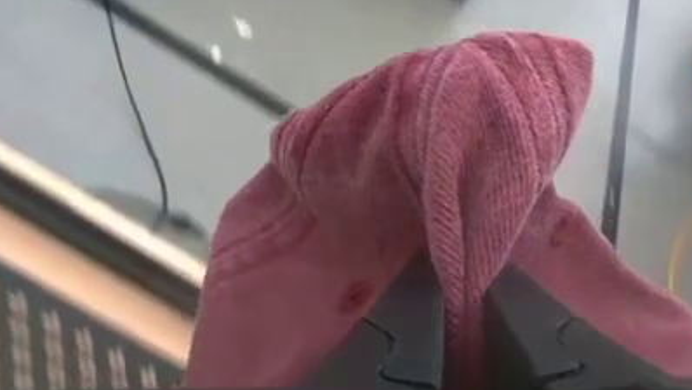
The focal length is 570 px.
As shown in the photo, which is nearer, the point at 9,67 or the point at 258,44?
the point at 9,67

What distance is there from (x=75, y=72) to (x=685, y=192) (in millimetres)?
2330

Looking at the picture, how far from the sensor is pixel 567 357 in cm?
6.3

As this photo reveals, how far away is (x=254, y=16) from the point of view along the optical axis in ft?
6.347

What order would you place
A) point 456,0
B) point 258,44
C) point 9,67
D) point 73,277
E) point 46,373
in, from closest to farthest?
point 46,373, point 73,277, point 9,67, point 258,44, point 456,0

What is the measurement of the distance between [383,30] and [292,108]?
62.6 centimetres

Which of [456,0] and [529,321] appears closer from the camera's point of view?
[529,321]

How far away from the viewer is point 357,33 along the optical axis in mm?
2085

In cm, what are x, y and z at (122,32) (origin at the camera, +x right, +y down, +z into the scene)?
(-64.6, -47.6, 168.7)

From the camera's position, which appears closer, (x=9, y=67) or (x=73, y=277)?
(x=73, y=277)

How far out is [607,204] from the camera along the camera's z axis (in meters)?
2.056

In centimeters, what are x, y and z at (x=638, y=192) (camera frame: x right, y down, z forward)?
(119.1, -1.0, 218.1)

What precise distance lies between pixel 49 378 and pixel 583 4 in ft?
10.794

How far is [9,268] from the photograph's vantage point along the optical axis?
0.267 m

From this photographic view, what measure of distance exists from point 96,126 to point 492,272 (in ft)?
5.084

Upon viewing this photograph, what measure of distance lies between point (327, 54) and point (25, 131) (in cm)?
95.4

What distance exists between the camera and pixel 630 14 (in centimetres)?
313.9

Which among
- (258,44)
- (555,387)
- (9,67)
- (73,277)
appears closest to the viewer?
(555,387)

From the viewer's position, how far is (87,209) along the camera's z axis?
0.426m

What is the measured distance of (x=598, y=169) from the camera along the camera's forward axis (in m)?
2.168

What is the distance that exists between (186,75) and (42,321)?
1515 mm

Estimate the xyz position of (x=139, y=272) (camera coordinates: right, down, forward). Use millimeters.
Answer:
(-145, 55, 419)

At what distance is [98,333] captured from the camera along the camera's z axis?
0.264 m
